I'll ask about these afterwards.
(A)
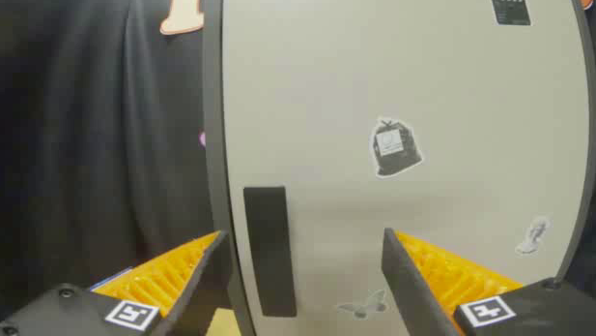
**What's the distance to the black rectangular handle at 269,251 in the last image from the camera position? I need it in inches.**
Approx. 9.5 inches

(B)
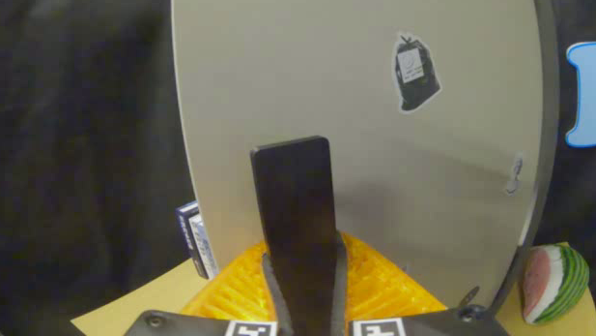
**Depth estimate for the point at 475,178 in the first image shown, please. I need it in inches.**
Approx. 8.7 inches

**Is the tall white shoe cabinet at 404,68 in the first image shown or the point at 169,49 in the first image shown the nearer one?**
The tall white shoe cabinet at 404,68 in the first image shown

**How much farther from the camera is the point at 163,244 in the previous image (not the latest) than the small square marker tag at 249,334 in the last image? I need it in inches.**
35.2 inches

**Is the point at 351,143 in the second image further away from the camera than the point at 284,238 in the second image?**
Yes

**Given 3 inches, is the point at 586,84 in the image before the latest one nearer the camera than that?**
No

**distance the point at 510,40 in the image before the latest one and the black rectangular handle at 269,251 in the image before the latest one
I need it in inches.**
Approx. 10.8 inches

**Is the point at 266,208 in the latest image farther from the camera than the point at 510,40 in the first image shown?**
No

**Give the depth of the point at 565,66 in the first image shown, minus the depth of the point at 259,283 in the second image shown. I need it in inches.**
3.0 inches

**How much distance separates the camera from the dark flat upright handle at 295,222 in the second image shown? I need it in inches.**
Approx. 5.3 inches

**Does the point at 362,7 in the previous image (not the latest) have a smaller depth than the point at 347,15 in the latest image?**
No

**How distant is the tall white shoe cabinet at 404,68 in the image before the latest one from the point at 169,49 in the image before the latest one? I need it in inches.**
Approx. 33.8 inches

